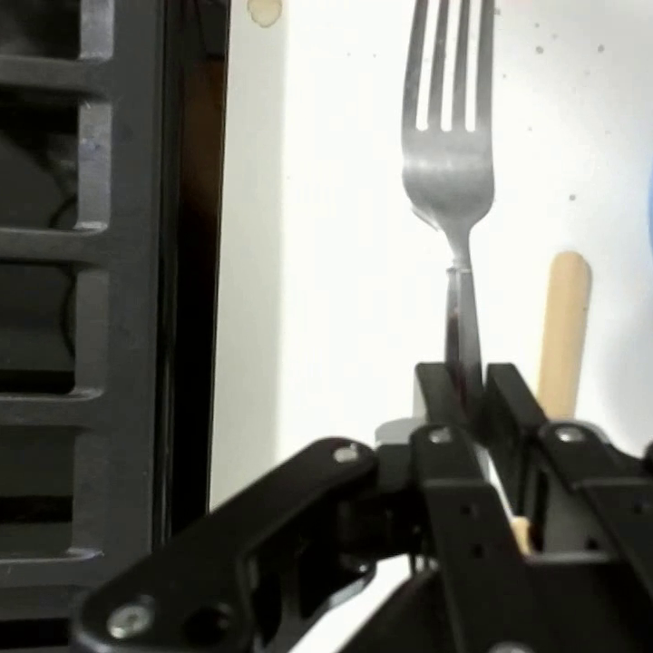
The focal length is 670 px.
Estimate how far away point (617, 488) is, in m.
0.103
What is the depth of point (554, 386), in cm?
26.7
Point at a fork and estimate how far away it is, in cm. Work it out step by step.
Location: (446, 173)
Edges: (413, 208), (489, 208)
Span in pixels = 489 − 413 = 76 px
Real span ≈ 2.0 cm
Depth = focal length × real span ÷ span in pixels = 670 × 2.0 ÷ 76 = 17.6 cm
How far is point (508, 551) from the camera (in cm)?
8.8
